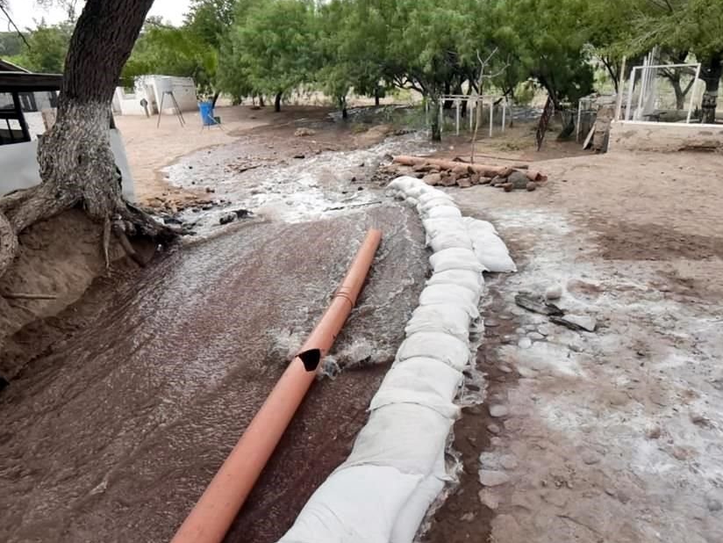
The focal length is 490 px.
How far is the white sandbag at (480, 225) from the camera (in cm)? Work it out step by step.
Opposite edges: (464, 223), (498, 232)
Physical size ≈ 37.3 cm
Apparent size = √((498 - 464)² + (232 - 223)²) = 35 px
Distance = focal length × physical size / apparent size = 490 × 37.3 / 35 = 522.2 cm
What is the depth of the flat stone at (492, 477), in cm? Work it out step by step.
Opposite edges: (479, 478), (509, 478)
Physical size ≈ 14.0 cm
Apparent size = 509 - 479 = 30 px
Distance = focal length × physical size / apparent size = 490 × 14.0 / 30 = 228.7 cm
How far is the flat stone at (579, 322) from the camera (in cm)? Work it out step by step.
Opposite edges: (563, 316), (595, 328)
Physical size ≈ 23.9 cm
Apparent size = √((595 - 563)² + (328 - 316)²) = 34 px
Distance = focal length × physical size / apparent size = 490 × 23.9 / 34 = 344.4 cm
